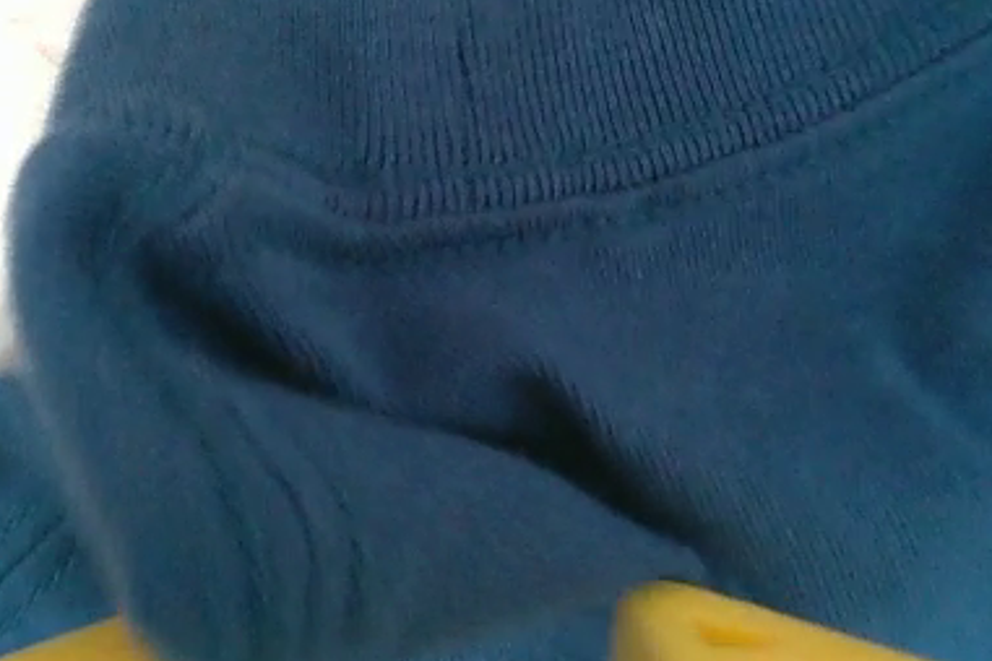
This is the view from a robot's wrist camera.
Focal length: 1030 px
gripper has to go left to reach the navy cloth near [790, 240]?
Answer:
no
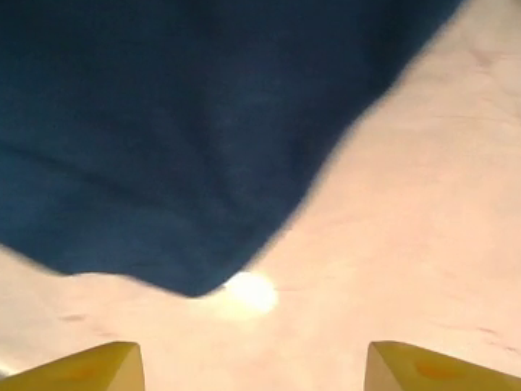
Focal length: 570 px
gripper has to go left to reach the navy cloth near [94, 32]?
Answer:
yes
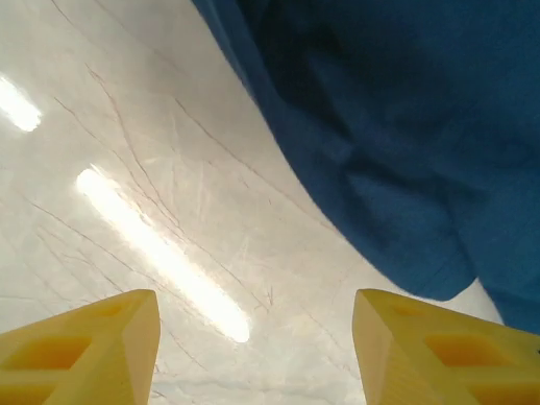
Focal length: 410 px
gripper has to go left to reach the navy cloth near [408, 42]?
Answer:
no
